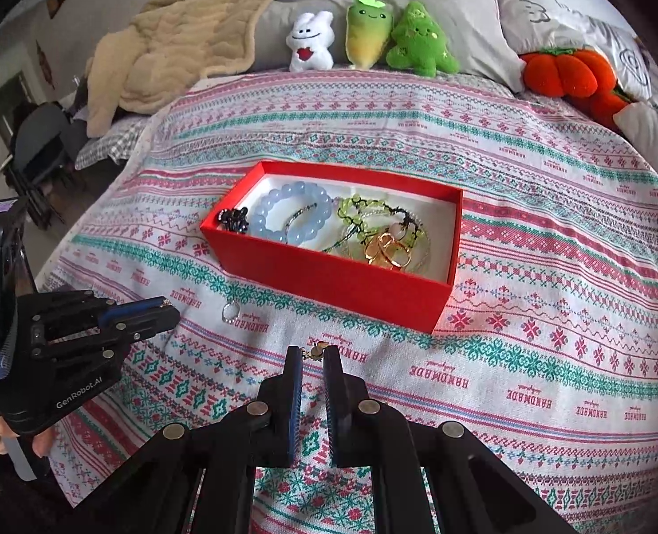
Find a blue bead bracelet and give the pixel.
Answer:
(287, 212)

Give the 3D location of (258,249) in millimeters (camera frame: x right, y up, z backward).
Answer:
(-48, 12, -181)

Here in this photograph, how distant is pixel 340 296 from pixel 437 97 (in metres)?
0.365

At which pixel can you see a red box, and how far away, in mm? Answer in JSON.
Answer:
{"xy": [322, 274], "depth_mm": 171}

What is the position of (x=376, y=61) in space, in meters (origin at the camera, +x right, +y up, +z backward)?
(0.121, 0.505, -0.519)

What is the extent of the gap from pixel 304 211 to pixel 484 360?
0.173 m

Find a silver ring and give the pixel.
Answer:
(231, 314)

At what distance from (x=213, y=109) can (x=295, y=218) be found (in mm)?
450

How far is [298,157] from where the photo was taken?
0.308m

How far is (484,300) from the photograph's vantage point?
0.605 feet

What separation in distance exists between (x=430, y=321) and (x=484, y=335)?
42mm

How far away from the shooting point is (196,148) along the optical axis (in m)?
0.378

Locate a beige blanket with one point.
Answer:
(167,44)

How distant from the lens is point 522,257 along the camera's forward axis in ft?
0.659

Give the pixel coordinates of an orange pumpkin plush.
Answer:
[566,75]

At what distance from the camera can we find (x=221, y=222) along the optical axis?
0.650 feet

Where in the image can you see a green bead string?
[367,212]

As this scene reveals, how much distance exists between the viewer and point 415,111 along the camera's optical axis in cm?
33.1

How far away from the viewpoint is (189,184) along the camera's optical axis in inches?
12.44

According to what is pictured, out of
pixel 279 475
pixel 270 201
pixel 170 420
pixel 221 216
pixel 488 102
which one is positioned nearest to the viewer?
pixel 279 475

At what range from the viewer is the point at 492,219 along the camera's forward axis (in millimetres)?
228

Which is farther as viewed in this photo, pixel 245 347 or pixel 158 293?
pixel 158 293

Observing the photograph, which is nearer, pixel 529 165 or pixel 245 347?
pixel 245 347
